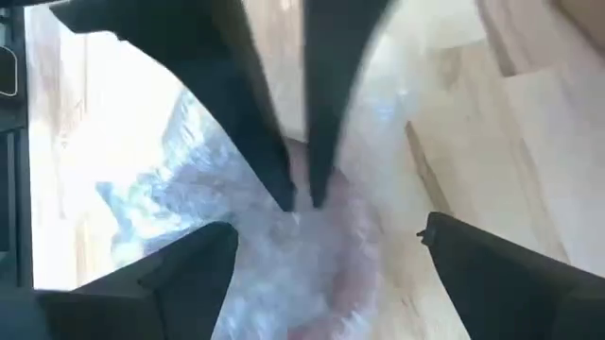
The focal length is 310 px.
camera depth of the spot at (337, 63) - 3.5 inches
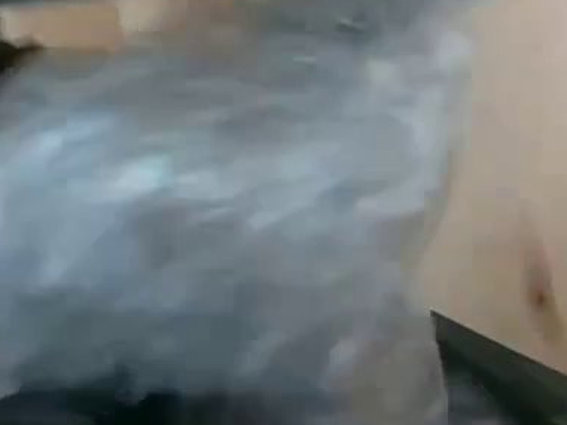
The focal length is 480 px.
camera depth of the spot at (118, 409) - 2.4 inches
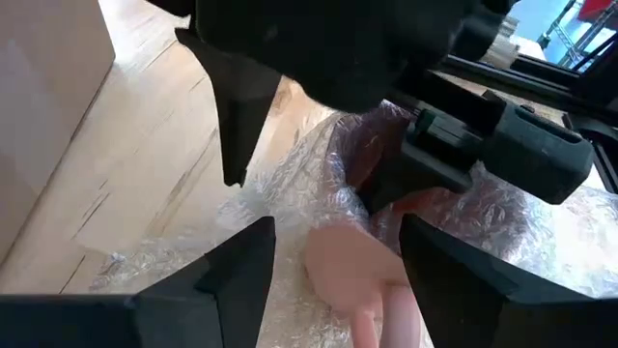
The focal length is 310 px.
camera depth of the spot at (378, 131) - 5.9 inches
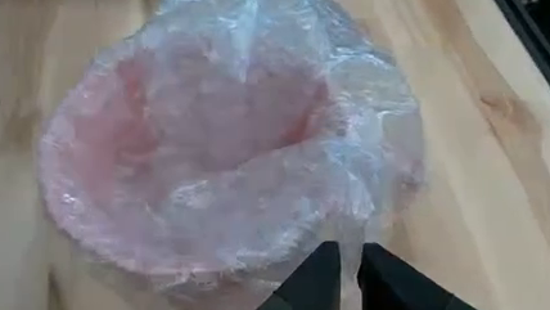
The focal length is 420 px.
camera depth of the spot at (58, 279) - 8.0 inches
